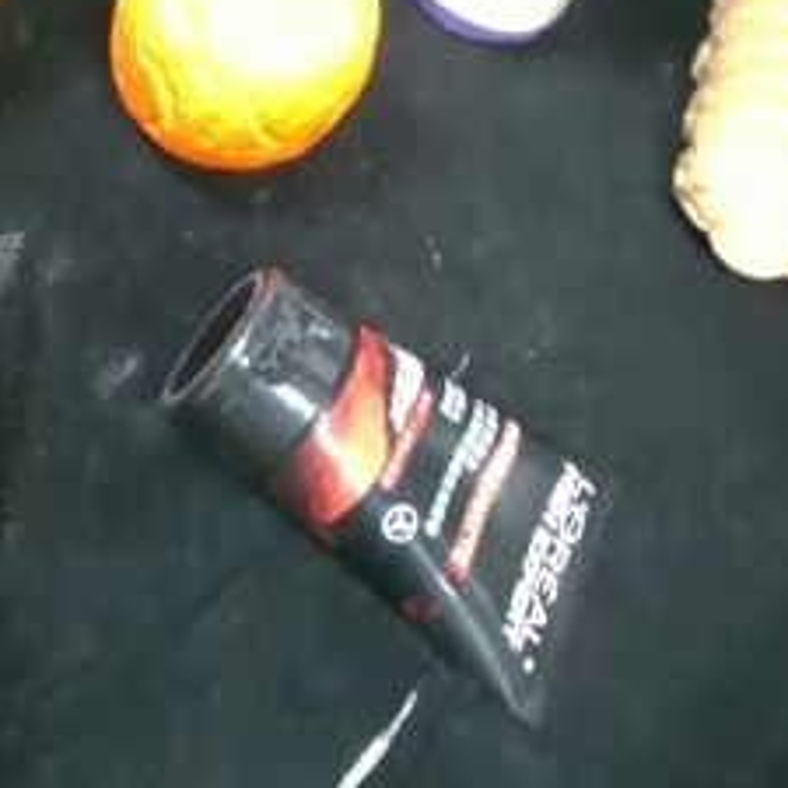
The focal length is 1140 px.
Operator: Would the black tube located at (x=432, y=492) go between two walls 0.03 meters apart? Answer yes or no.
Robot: no
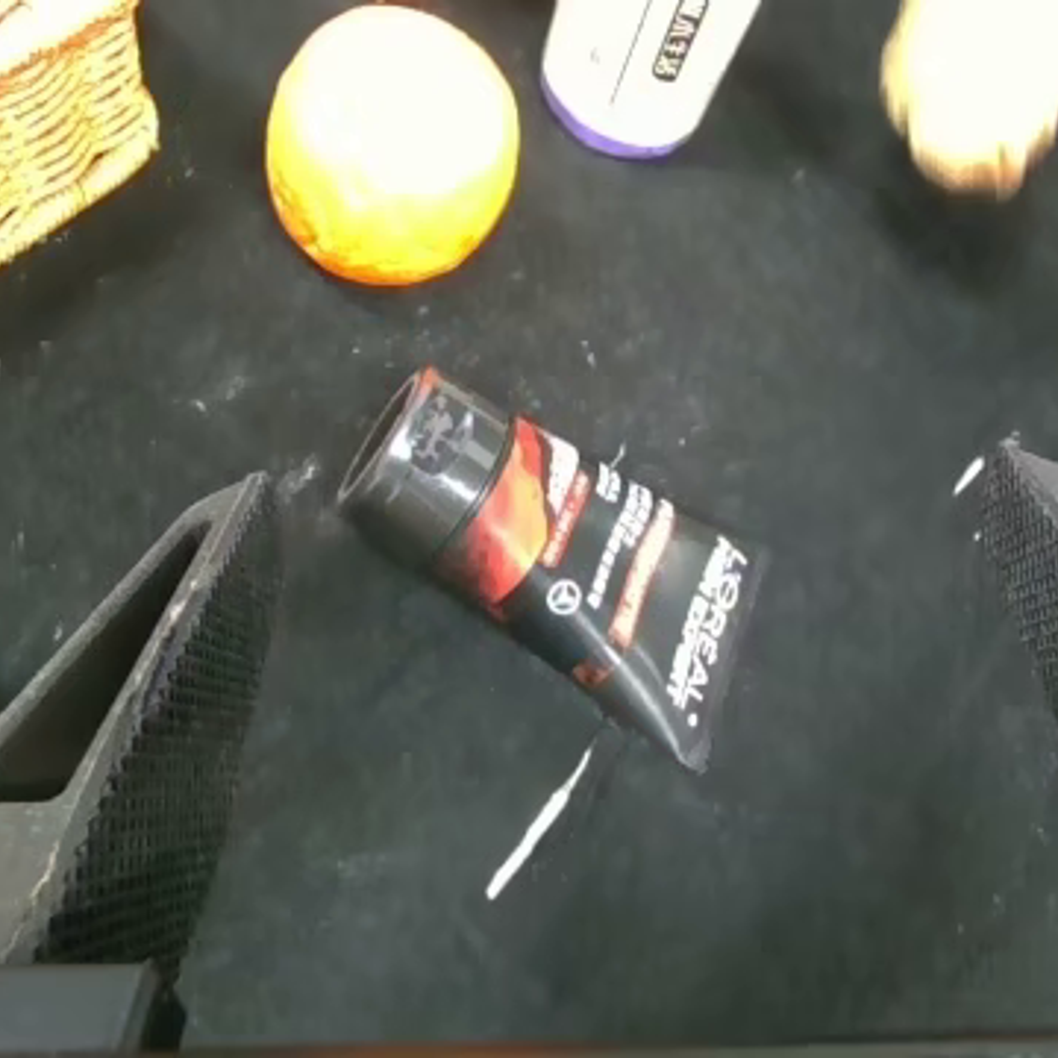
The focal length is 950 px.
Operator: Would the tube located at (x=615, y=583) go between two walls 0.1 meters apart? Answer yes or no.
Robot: yes
